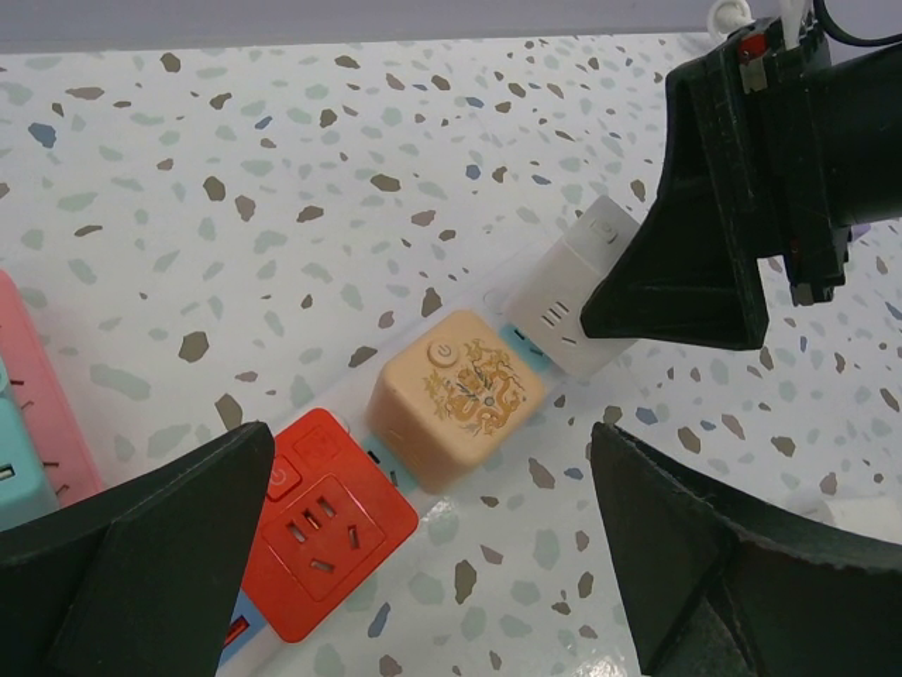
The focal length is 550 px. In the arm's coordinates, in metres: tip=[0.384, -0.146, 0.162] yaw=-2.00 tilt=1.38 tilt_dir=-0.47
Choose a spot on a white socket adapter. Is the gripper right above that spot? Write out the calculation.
White socket adapter: at (546, 306)
Spot straight below the gripper: (394, 493)
Error right in the picture ≈ 0.069 m
Error up in the picture ≈ 0.095 m
Picture right, in the arm's axes = (cos(yaw), sin(yaw)) = (cos(-2.00), sin(-2.00)) = (-0.416, -0.909)
Picture up, in the arm's axes = (-sin(yaw), cos(yaw)) = (0.909, -0.416)
Move = error right · picture right + error up · picture up = 0.069 · (-0.416, -0.909) + 0.095 · (0.909, -0.416) = (0.058, -0.102) m
New position = tip + move = (0.384, -0.146) + (0.058, -0.102) = (0.442, -0.248) m
Length of the move = √(0.058² + (-0.102)²) = 0.117 m
Lined up (within 0.02 m)? 0.117 ≥ 0.02, so no
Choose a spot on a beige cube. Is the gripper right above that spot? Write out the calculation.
Beige cube: at (448, 398)
Spot straight below the gripper: (394, 493)
Error right in the picture ≈ 0.020 m
Error up in the picture ≈ 0.040 m
Picture right, in the arm's axes = (cos(yaw), sin(yaw)) = (cos(-2.00), sin(-2.00)) = (-0.416, -0.909)
Picture up, in the arm's axes = (-sin(yaw), cos(yaw)) = (0.909, -0.416)
Move = error right · picture right + error up · picture up = 0.020 · (-0.416, -0.909) + 0.040 · (0.909, -0.416) = (0.028, -0.035) m
New position = tip + move = (0.384, -0.146) + (0.028, -0.035) = (0.412, -0.181) m
Length of the move = √(0.028² + (-0.035)²) = 0.045 m
Lined up (within 0.02 m)? 0.045 ≥ 0.02, so no
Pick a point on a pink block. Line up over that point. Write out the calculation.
Pink block: at (48, 416)
Spot straight below the gripper: (394, 493)
Error right in the picture ≈ -0.143 m
Error up in the picture ≈ 0.037 m
Picture right, in the arm's axes = (cos(yaw), sin(yaw)) = (cos(-2.00), sin(-2.00)) = (-0.416, -0.909)
Picture up, in the arm's axes = (-sin(yaw), cos(yaw)) = (0.909, -0.416)
Move = error right · picture right + error up · picture up = -0.143 · (-0.416, -0.909) + 0.037 · (0.909, -0.416) = (0.093, 0.115) m
New position = tip + move = (0.384, -0.146) + (0.093, 0.115) = (0.477, -0.031) m
Length of the move = √(0.093² + 0.115²) = 0.148 m
Already lined up (within 0.02 m)? 0.148 ≥ 0.02, so no
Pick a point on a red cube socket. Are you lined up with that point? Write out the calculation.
Red cube socket: at (336, 518)
Spot straight below the gripper: (394, 493)
Error right in the picture ≈ -0.020 m
Error up in the picture ≈ -0.010 m
Picture right, in the arm's axes = (cos(yaw), sin(yaw)) = (cos(-2.00), sin(-2.00)) = (-0.416, -0.909)
Picture up, in the arm's axes = (-sin(yaw), cos(yaw)) = (0.909, -0.416)
Move = error right · picture right + error up · picture up = -0.020 · (-0.416, -0.909) + (-0.010) · (0.909, -0.416) = (-0.001, 0.022) m
New position = tip + move = (0.384, -0.146) + (-0.001, 0.022) = (0.383, -0.124) m
Length of the move = √((-0.001)² + 0.022²) = 0.022 m
Lined up (within 0.02 m)? 0.022 ≥ 0.02, so no
